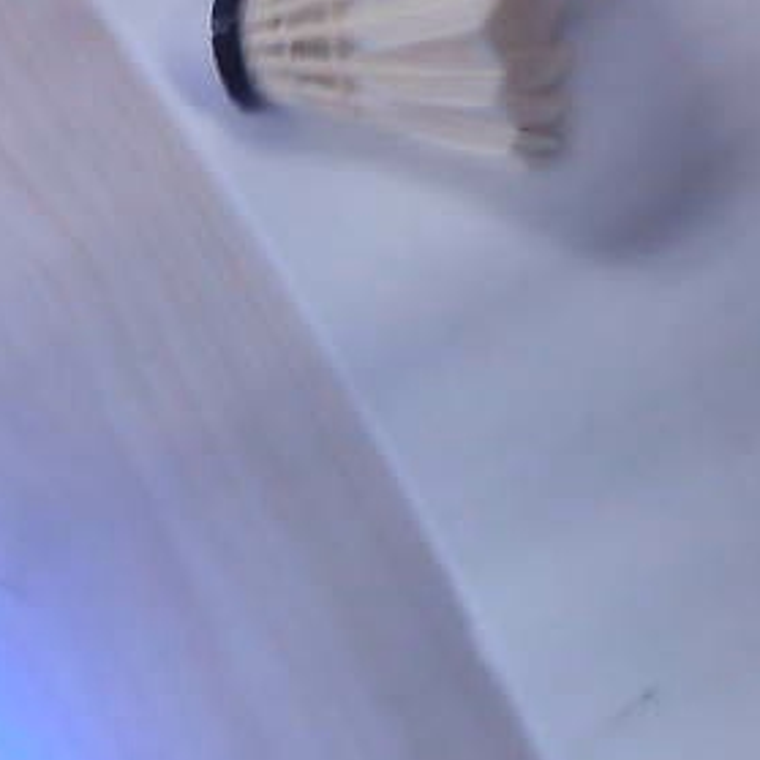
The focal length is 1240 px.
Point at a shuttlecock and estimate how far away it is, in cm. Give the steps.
Pixel: (415, 25)
Edges: (213, 34), (559, 34)
Span in pixels = 559 − 213 = 346 px
Physical span ≈ 7.5 cm
Distance from the camera = focal length × physical span / span in pixels = 1240 × 7.5 / 346 = 26.9 cm
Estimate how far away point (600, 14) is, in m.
0.279
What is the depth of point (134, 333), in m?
0.336
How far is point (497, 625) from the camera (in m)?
0.254
